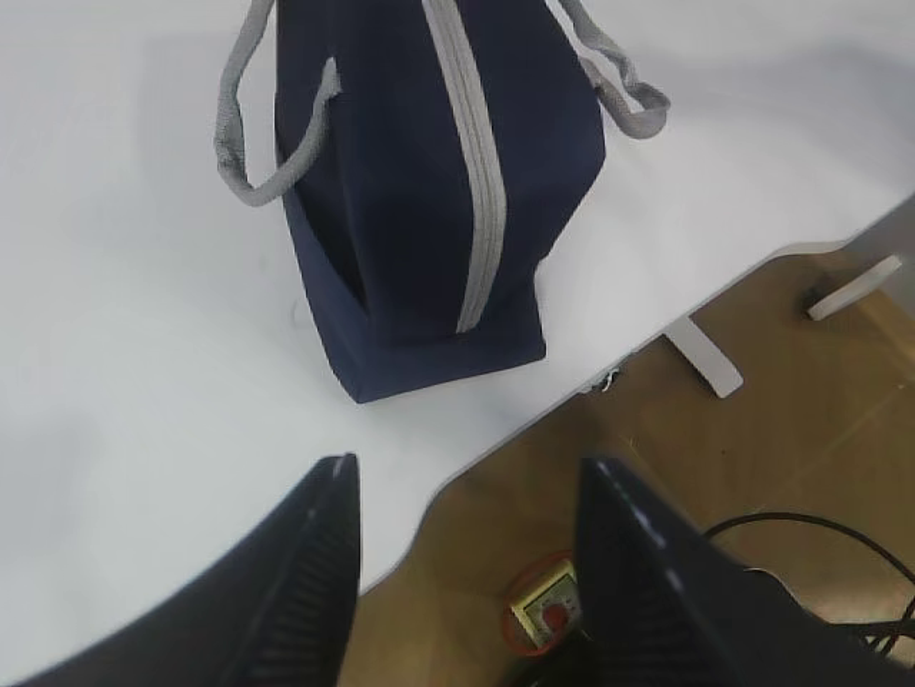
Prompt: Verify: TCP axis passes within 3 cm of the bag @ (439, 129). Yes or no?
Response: No.

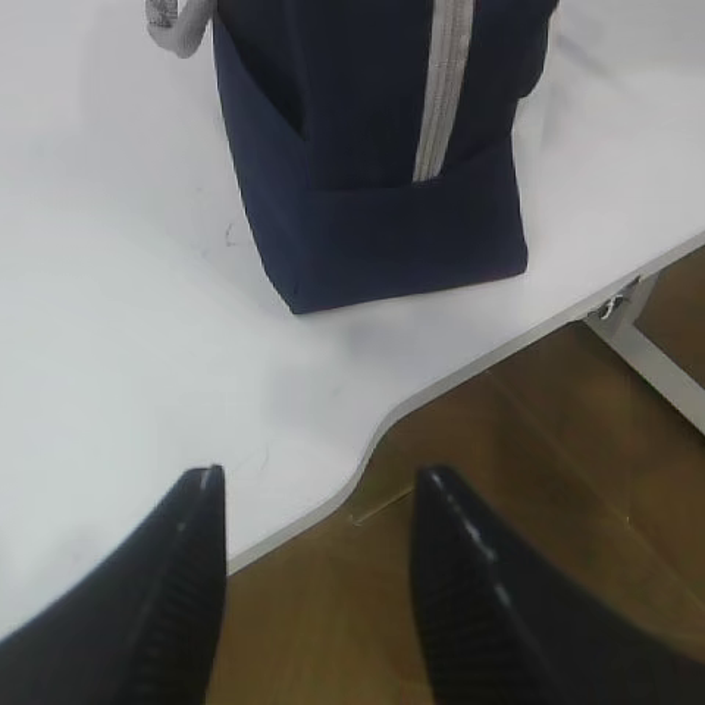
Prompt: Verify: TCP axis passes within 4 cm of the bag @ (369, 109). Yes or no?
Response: No.

